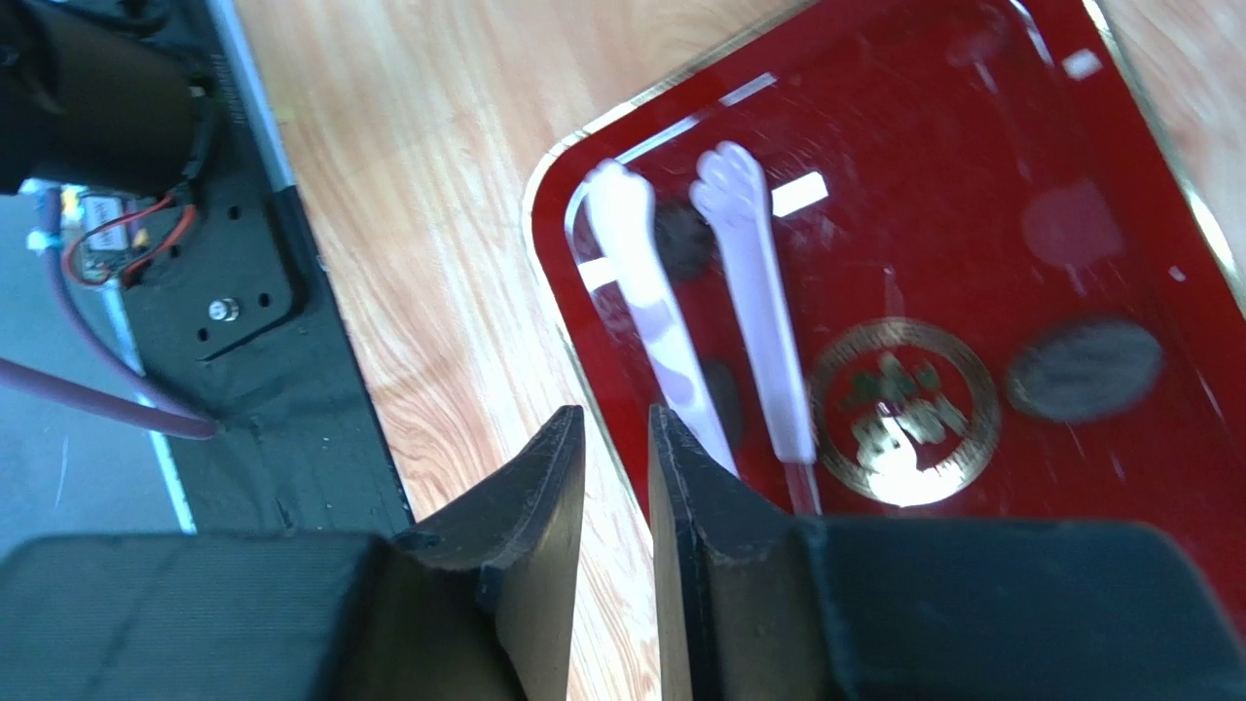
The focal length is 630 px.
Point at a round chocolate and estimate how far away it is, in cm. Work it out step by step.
Pixel: (1083, 376)
Edges: (1071, 326), (1098, 419)
Span in pixels = √((1098 - 1071)² + (419 - 326)²) = 97 px
Real span ≈ 2.6 cm
Depth = focal length × real span / span in pixels = 630 × 2.6 / 97 = 16.9 cm
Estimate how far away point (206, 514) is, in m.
0.291
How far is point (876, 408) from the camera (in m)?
0.193
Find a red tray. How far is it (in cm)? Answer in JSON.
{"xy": [1001, 227], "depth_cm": 17.9}
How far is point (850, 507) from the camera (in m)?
0.198
